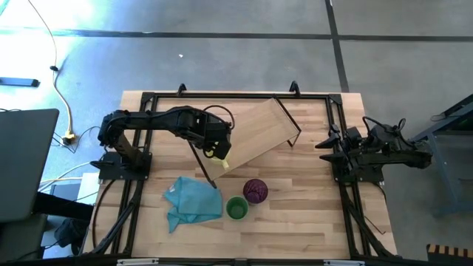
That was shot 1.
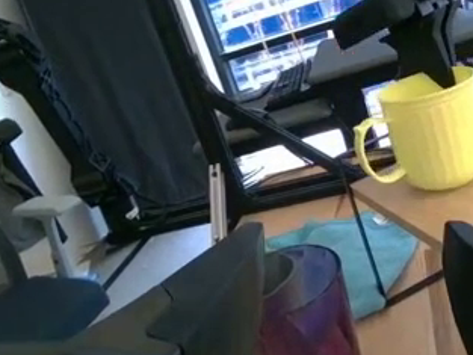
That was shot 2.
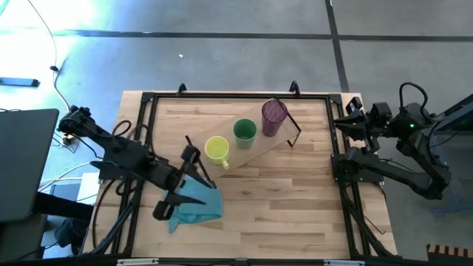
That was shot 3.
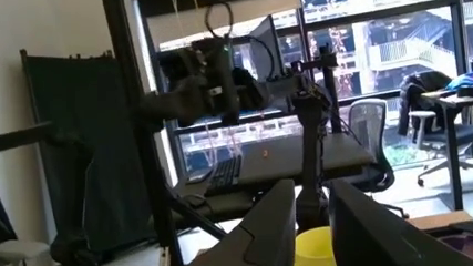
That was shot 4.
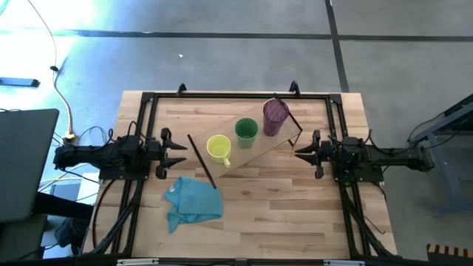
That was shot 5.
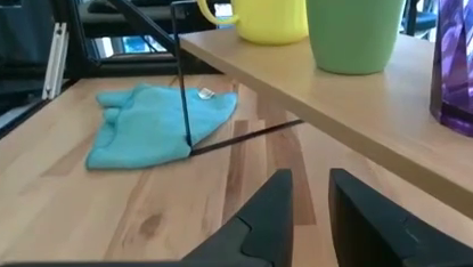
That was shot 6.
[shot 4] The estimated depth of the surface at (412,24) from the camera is 3739 mm.
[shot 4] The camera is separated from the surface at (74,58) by 3622 mm.
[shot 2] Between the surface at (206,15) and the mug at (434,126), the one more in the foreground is the mug at (434,126).
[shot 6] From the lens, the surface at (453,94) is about 169 mm away.
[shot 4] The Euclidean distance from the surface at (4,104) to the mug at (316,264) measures 3297 mm.
